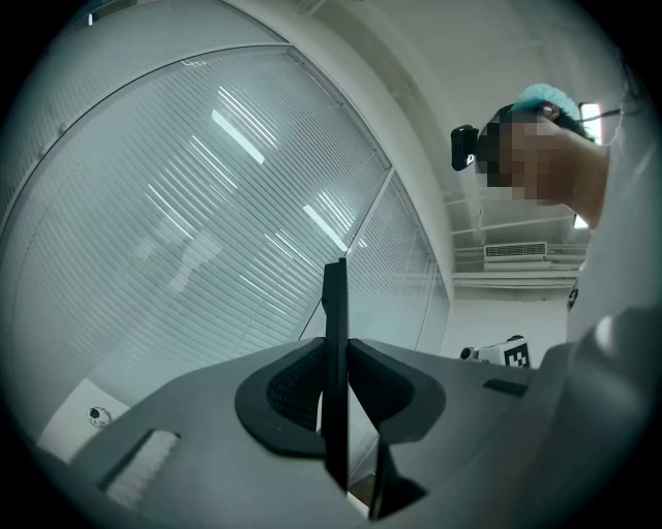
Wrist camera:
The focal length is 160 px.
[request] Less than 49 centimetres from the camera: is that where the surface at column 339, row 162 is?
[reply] No
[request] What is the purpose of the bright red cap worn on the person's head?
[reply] The cap on the person's head is not red but light blue.
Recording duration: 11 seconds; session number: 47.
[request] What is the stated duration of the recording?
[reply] 11 seconds.
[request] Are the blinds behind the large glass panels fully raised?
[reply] No, the blinds are lowered across the glass panels.
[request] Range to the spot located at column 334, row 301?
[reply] Around 11.8 centimetres
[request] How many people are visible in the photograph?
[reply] One person is visible in the photograph.
